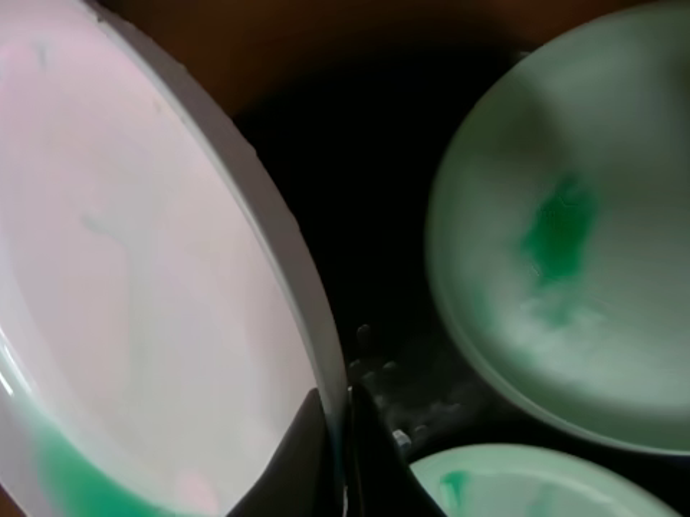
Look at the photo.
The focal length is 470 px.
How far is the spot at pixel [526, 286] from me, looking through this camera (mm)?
228 millimeters.
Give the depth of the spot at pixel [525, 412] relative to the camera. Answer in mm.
227 millimeters.
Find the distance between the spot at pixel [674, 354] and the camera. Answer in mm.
207 millimeters.
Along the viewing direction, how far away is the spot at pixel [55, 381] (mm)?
126 millimeters.
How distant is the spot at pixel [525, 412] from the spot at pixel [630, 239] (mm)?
94 millimeters.
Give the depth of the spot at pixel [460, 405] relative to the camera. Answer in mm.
237 millimeters.
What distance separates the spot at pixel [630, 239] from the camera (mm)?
214 millimeters.
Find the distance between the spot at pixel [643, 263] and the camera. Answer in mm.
212 millimeters.
